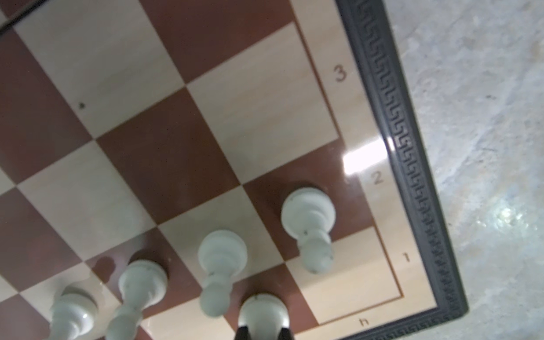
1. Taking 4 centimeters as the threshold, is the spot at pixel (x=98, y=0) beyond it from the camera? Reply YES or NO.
YES
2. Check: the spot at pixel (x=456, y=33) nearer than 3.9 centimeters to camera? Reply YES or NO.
NO
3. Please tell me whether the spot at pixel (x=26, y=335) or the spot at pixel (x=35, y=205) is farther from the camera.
spot at pixel (x=26, y=335)
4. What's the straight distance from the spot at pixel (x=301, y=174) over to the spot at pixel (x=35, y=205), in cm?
8
